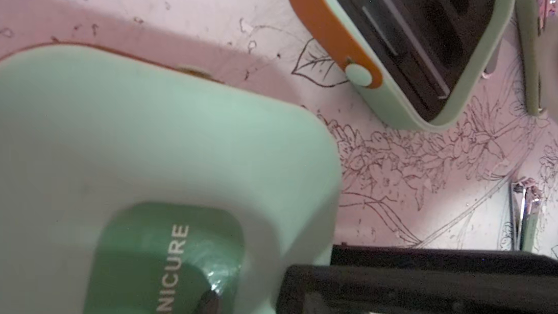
Input: Does the left half of the photo contain more or less of the dark green label @ (118, 284) than the right half?
A: more
B: less
Output: A
Input: Of the two sideways gaps around the dark green label @ (118, 284), is the gap to the left border the smaller one?
A: no
B: yes
Output: B
